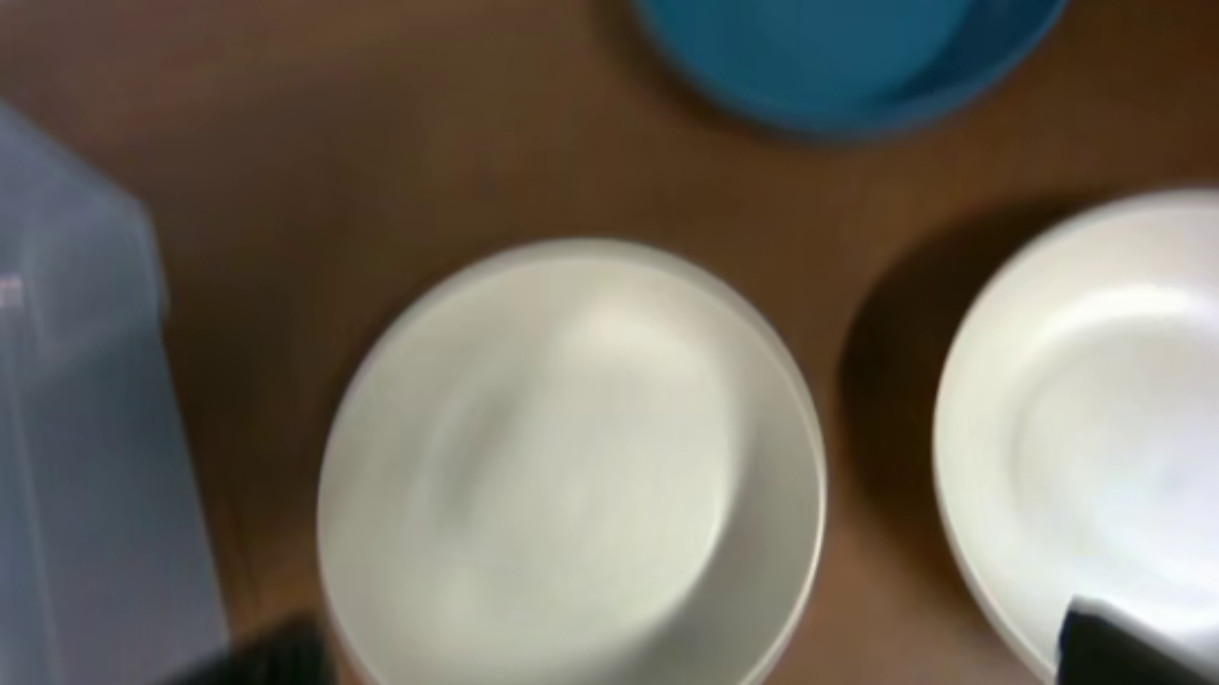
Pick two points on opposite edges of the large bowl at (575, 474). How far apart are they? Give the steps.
Actual size ~ 20.2 cm
Edges: (319, 511), (824, 511)
Apparent size = 824 - 319 = 505 px
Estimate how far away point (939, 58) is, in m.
0.355
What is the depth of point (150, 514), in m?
0.346
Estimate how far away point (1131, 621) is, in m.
0.284
